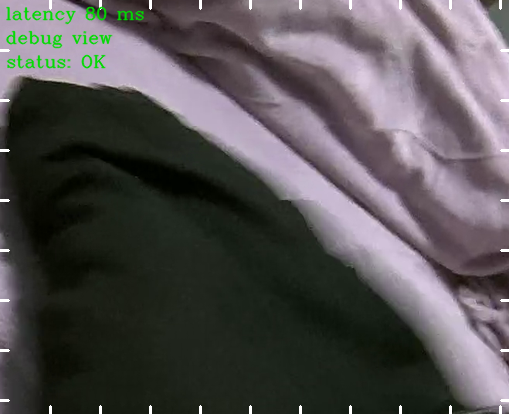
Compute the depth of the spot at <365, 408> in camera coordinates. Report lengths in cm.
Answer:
18.3
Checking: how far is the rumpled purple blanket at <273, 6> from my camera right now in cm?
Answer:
43.3
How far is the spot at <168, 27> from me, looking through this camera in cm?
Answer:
45.0
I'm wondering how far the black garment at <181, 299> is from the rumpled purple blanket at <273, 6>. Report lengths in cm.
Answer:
32.4
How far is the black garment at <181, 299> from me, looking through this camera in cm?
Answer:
17.0
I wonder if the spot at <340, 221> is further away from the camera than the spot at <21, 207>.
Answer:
yep
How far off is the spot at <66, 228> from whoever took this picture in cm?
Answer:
18.1
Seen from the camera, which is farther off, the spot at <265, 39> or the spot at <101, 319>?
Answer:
spot at <265, 39>
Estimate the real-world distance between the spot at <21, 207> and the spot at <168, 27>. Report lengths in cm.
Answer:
26.7
